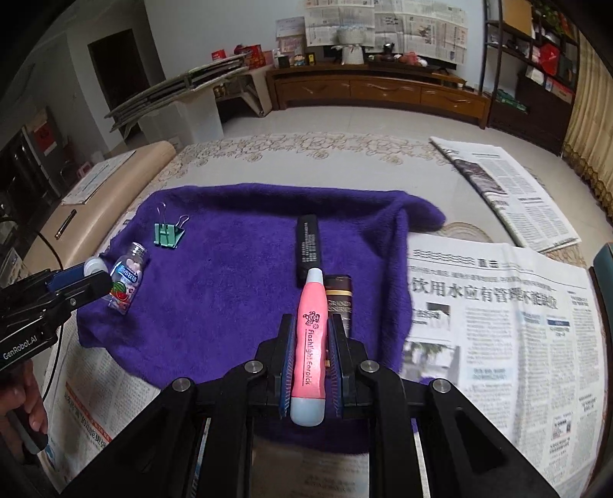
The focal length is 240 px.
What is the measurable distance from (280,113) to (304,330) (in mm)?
2019

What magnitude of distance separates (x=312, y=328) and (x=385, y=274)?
3.82 inches

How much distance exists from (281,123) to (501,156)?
1.56m

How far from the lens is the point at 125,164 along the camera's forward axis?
385 mm

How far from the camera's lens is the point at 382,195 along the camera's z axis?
0.678 ft

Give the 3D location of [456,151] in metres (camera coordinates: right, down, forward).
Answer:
(0.251, -0.191, 0.317)

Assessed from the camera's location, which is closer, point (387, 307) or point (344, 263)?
point (387, 307)

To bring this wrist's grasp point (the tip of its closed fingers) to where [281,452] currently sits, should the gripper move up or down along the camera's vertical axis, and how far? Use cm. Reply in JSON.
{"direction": "down", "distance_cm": 9.6}

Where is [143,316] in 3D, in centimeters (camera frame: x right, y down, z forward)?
(-17.6, 5.7, 19.7)

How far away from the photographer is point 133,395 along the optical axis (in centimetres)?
14.9

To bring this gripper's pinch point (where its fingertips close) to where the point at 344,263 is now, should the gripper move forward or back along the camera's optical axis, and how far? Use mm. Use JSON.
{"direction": "forward", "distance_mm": 79}

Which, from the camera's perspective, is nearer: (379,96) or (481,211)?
(481,211)

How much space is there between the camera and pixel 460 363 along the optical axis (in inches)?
5.70

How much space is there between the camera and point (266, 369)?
0.243 feet

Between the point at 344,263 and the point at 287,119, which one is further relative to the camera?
the point at 287,119

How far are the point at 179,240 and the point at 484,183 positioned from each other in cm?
41.4

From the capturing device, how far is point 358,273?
0.657ft

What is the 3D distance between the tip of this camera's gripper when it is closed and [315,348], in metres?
0.02

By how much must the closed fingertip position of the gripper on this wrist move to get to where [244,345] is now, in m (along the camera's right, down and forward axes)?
(-0.053, 0.029, 0.044)

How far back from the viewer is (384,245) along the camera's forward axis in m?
0.20

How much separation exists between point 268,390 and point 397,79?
78.39 inches

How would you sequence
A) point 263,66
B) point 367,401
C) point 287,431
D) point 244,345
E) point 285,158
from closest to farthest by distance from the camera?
point 367,401 → point 287,431 → point 244,345 → point 285,158 → point 263,66

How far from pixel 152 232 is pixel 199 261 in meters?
0.11

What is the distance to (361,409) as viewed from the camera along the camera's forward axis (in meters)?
0.06

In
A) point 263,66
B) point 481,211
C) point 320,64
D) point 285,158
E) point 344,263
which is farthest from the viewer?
point 263,66

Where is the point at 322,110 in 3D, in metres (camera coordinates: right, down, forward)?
(0.089, -1.194, 1.593)

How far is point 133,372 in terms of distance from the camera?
0.15m
